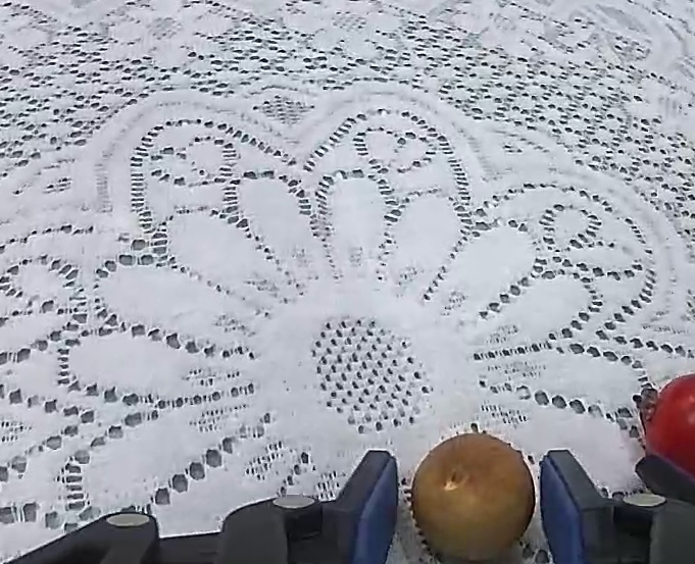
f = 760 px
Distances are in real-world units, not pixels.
[request] Please determine how far apart the spot at pixel 328,559 and the spot at pixel 305,406 are. A rough figure will do.
[reply] 3 in
[request] Depth-wise, which is further back, the spot at pixel 328,559 or the spot at pixel 508,86?
[reply] The spot at pixel 508,86
[request] What's the distance to the spot at pixel 305,406 from the camera position? A rough figure will do.
[reply] 7 in
[request] For the spot at pixel 47,363 and the spot at pixel 693,260, whose distance to the camera is larger?
[reply] The spot at pixel 693,260
[request] How far away does the spot at pixel 171,305 sit from the point where this was shot? A rough figure will do.
[reply] 8 in
[request] Quick one: depth of the spot at pixel 629,248? A rough figure will do.
[reply] 9 in
[request] How far is it from the spot at pixel 693,260 over to the spot at pixel 47,363? A rough figure will do.
[reply] 8 in
